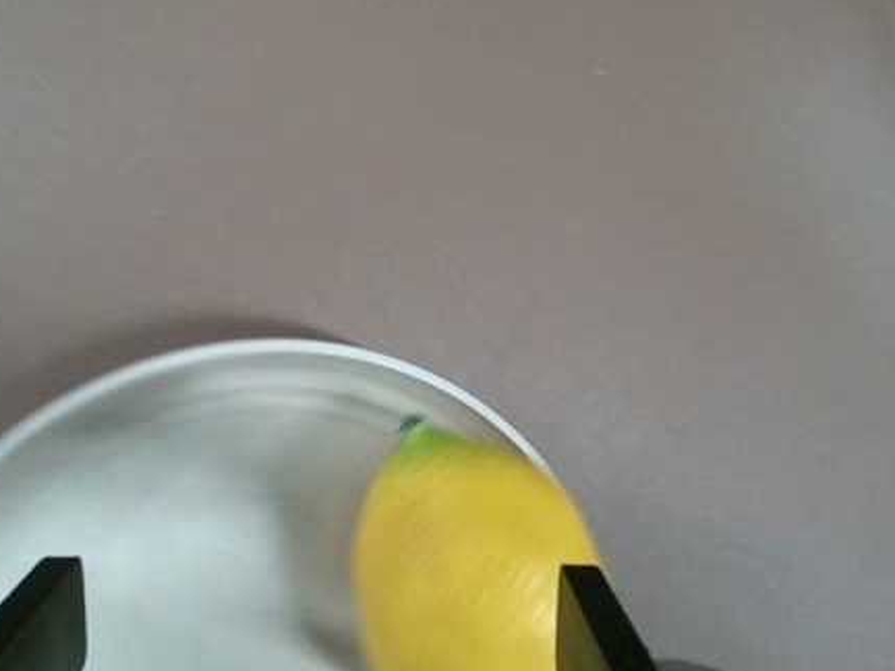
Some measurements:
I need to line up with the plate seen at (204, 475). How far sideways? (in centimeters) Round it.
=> 4 cm to the left
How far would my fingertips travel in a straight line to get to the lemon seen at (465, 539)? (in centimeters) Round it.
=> 5 cm
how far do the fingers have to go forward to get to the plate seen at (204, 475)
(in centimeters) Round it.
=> 5 cm
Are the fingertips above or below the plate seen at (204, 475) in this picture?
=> below
